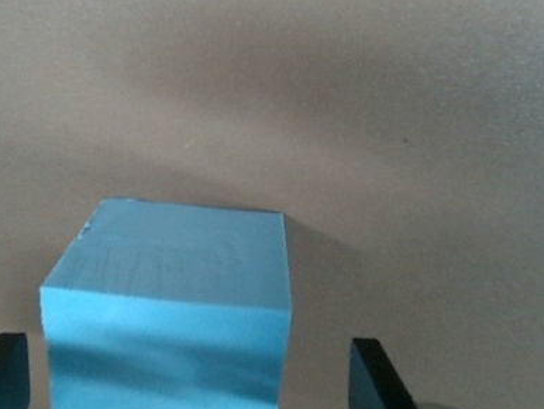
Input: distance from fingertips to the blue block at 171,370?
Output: 3.8 centimeters.
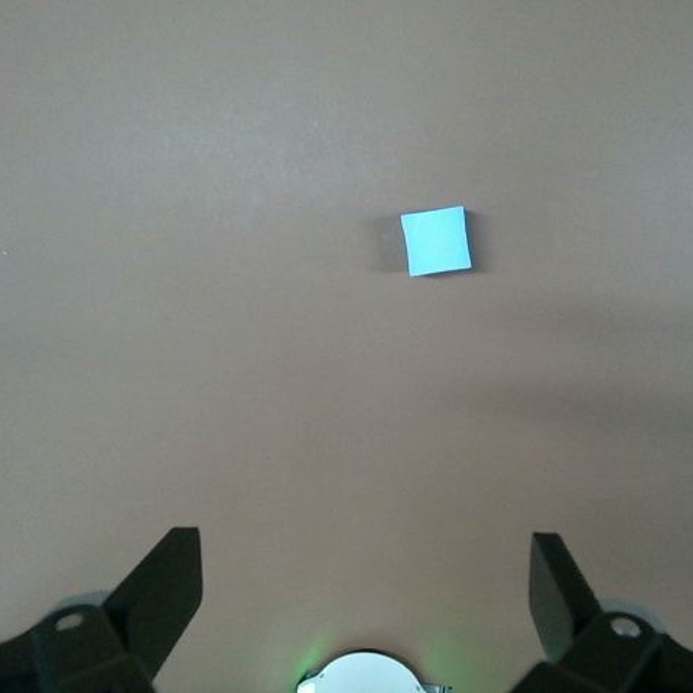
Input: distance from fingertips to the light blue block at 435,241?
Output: 42.4 centimeters.
